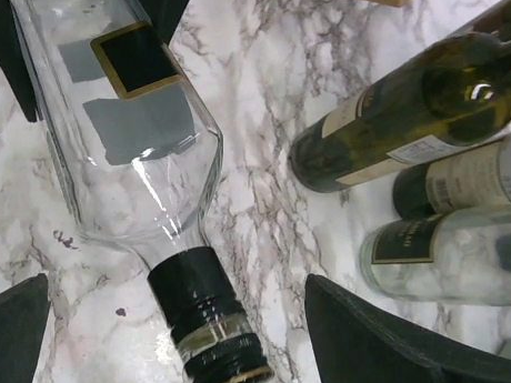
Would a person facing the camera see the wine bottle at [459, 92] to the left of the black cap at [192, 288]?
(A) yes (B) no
(A)
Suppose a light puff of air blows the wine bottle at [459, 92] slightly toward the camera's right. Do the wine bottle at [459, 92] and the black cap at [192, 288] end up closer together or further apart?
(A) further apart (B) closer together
(A)
